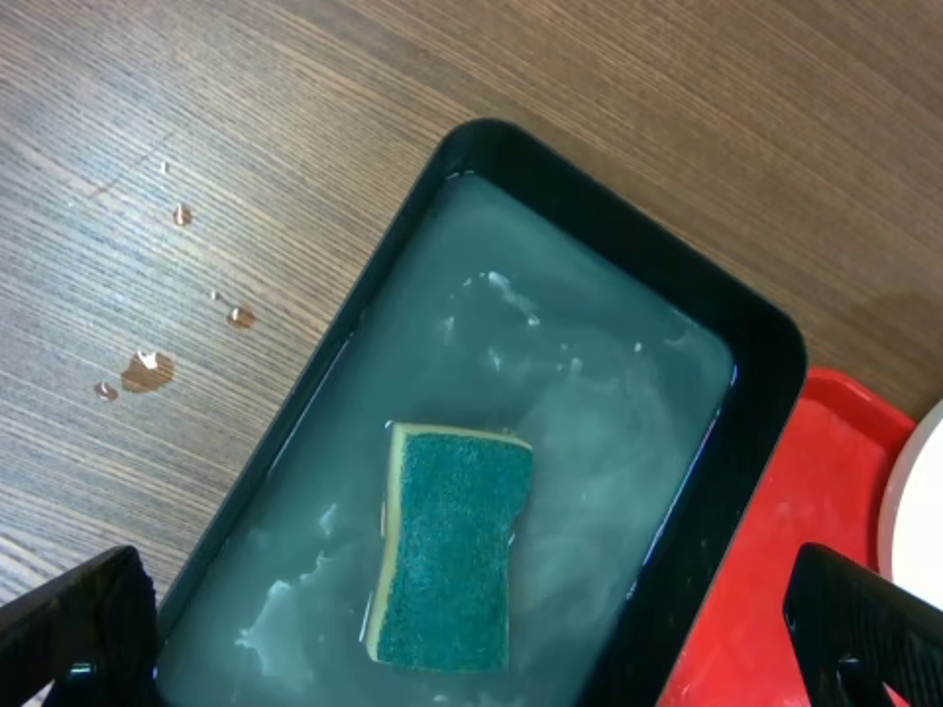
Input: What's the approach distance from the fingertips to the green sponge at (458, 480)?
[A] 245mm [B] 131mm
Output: [B]
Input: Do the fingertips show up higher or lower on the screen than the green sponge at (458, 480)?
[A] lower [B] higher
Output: [A]
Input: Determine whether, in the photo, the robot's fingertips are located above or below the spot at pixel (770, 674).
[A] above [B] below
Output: [A]
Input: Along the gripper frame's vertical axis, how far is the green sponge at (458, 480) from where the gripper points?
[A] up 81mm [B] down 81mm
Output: [B]
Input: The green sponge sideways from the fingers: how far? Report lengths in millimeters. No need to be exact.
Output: Left 4mm
